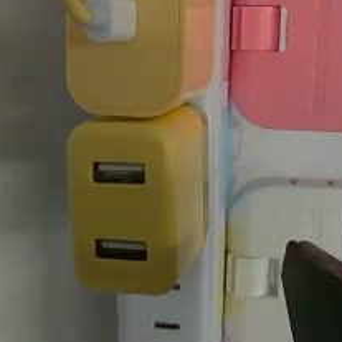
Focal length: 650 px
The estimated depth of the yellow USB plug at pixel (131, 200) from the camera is 152 millimeters.
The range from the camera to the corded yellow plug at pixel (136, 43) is 149 millimeters.
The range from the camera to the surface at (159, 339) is 203 millimeters.
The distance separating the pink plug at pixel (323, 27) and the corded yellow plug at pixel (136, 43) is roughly 82 millimeters.
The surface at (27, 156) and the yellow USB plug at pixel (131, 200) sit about 76 millimeters from each other.
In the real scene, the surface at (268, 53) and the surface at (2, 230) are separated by 105 millimeters, point to point.
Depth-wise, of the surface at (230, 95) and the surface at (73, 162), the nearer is the surface at (73, 162).
